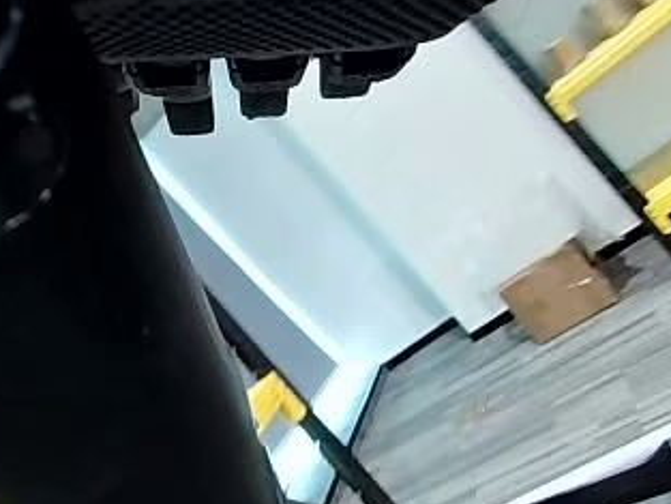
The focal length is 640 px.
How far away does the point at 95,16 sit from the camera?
0.059 meters

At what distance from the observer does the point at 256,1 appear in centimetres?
6.3

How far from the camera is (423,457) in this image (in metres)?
1.856

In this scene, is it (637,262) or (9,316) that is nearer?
(9,316)

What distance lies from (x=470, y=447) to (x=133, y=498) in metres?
1.764

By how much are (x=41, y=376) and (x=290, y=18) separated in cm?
4.3

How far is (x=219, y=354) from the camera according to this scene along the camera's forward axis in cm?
6.4

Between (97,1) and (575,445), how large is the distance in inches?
60.65

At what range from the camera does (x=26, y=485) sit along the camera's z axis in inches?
2.13

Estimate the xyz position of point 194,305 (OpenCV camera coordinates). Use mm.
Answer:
(-14, 5, 60)

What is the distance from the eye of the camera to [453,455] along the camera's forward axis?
174.6 cm

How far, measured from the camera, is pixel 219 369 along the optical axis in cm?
6.4

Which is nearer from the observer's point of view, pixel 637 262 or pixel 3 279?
pixel 3 279

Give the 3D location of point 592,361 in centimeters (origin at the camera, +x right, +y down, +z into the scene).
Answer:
(59.8, 26.5, 167.5)

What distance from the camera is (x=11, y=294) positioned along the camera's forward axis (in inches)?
1.83

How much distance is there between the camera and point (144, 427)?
5.6 cm

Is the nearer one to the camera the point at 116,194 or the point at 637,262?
the point at 116,194

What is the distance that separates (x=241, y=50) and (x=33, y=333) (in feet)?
0.143

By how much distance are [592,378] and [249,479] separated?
65.95 inches

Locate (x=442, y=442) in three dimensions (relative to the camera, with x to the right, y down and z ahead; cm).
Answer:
(28.9, 53.2, 185.0)
